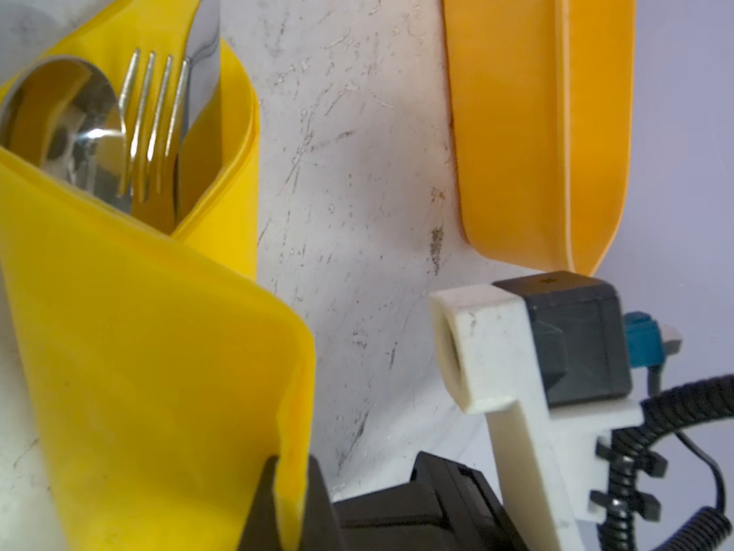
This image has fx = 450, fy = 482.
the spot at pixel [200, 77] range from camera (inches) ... 5.2
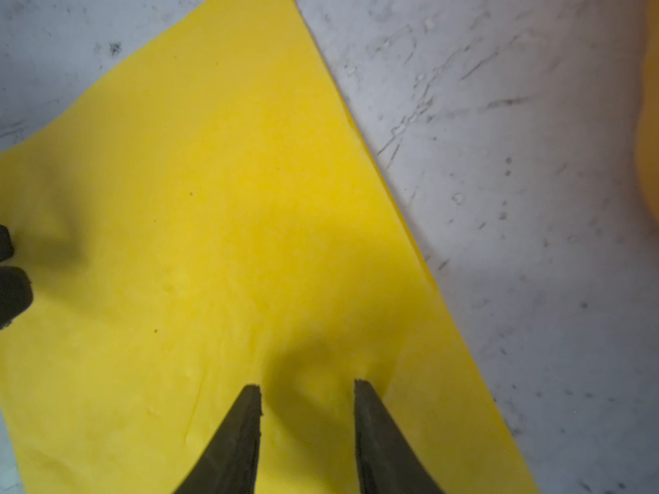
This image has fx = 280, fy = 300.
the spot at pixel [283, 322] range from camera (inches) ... 4.0
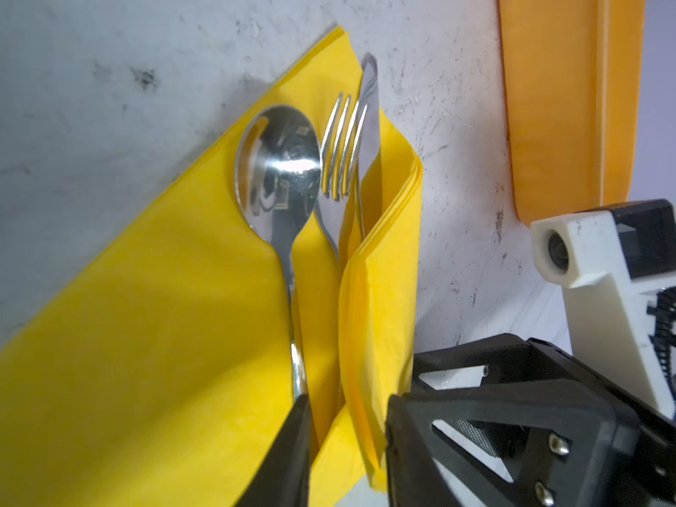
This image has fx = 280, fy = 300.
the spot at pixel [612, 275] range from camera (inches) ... 4.7
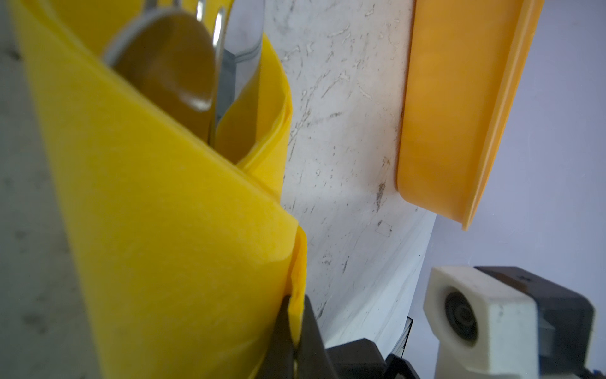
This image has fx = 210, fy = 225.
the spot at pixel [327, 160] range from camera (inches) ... 5.0
